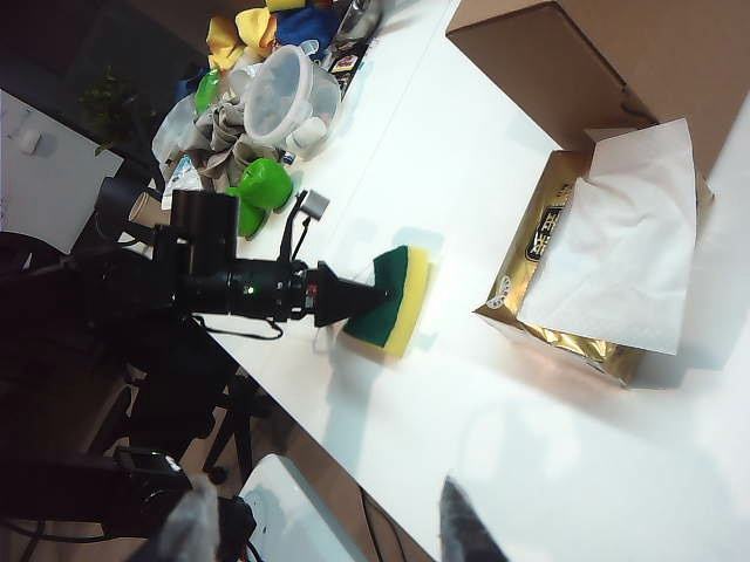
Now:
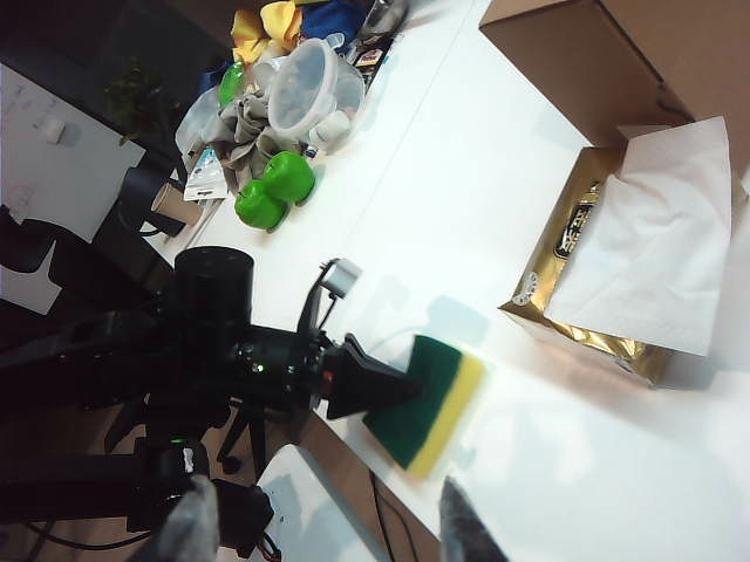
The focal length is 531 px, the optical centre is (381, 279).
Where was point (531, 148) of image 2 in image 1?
[504, 151]
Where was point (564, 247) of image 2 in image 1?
[535, 250]
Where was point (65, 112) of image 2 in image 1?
[39, 122]
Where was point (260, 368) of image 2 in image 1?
moved
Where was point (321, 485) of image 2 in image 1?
[303, 494]
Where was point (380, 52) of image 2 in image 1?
[355, 58]
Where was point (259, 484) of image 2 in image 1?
[241, 494]
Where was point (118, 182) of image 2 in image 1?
[95, 192]
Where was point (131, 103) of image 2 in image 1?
[106, 112]
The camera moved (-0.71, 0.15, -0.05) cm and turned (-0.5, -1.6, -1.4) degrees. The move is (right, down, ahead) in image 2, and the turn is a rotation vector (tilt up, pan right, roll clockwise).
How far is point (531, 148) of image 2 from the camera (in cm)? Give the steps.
Same point in image 1: (504, 151)
Lens distortion: small
Without the rotation = (504, 151) rotated by (0.5, 1.6, 1.4) degrees = (523, 148)
Parallax in x = 523 - 531 = -8 px, too small to triangulate
Depth by eye ≈ 51.3 cm
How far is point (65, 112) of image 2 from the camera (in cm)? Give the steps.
Same point in image 1: (39, 122)
Lens distortion: small
Without the rotation = (39, 122) rotated by (0.5, 1.6, 1.4) degrees = (63, 112)
Parallax in x = 63 - 65 = -2 px, too small to triangulate
Depth by eye ≈ 318.8 cm
